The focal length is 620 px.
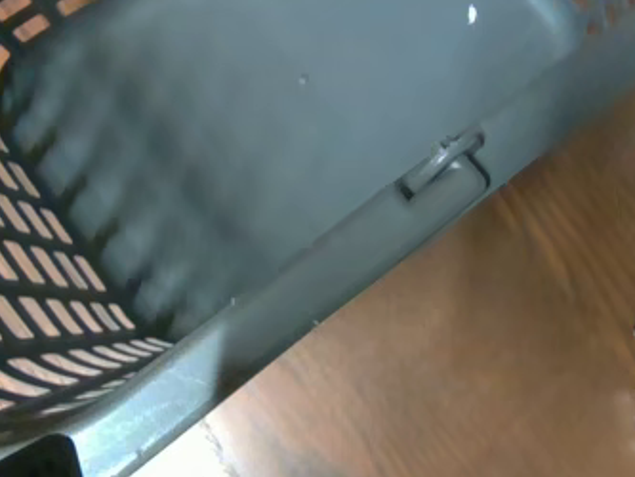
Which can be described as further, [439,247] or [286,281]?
[439,247]

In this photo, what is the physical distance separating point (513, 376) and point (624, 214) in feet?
0.476

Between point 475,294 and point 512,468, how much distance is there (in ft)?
0.389

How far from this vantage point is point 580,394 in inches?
16.04

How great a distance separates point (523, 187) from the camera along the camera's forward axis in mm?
437

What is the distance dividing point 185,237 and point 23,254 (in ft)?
0.325

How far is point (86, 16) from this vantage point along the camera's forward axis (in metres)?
0.423

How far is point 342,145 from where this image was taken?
41.5 cm

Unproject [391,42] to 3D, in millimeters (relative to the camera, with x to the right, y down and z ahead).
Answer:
(52, -135, 429)

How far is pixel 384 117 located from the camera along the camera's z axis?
16.49 inches

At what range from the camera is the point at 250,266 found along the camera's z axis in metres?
0.399

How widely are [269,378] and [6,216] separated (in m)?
0.182

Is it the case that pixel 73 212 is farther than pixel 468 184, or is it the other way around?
pixel 73 212

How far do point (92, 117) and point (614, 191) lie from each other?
1.201 feet

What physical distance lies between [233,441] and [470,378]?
16.2 cm

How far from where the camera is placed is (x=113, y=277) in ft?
1.300

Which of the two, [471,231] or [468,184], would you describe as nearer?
[468,184]

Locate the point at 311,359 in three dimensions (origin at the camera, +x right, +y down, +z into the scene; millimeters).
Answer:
(-3, 81, 414)

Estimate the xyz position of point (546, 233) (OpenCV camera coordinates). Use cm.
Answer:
(16.4, -0.3, 43.0)

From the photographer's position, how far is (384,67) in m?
0.426

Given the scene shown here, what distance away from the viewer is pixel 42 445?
0.090 m
